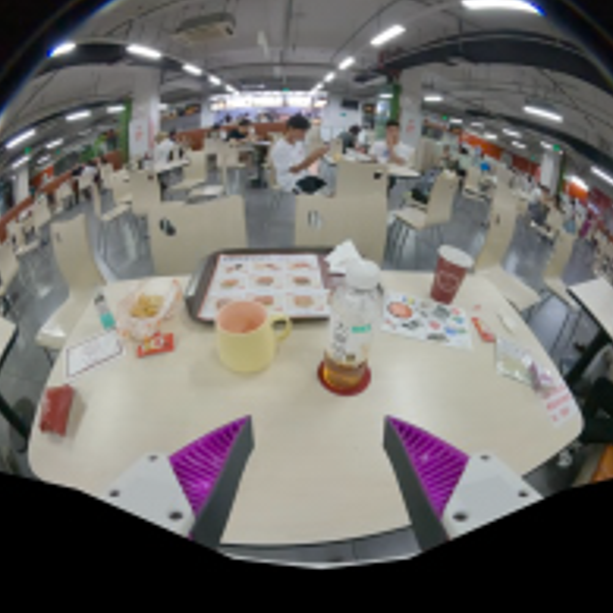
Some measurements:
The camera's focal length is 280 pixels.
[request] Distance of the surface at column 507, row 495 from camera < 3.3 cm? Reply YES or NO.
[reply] NO
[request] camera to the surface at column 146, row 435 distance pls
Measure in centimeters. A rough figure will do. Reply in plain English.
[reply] 33 cm or so.
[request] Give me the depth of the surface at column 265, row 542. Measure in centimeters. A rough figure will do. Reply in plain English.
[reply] Somewhere near 23 cm.
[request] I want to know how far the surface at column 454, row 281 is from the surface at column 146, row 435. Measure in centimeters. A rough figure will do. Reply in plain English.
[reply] The distance is about 69 cm.
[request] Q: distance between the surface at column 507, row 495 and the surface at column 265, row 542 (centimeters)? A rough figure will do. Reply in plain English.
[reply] They're about 31 cm apart.
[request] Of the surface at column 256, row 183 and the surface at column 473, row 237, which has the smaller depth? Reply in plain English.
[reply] Going with the surface at column 473, row 237.
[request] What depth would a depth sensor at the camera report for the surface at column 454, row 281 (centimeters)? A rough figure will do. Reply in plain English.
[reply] It's about 57 cm away.
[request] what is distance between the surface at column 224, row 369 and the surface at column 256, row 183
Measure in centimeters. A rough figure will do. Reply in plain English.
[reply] My estimate is 445 cm.
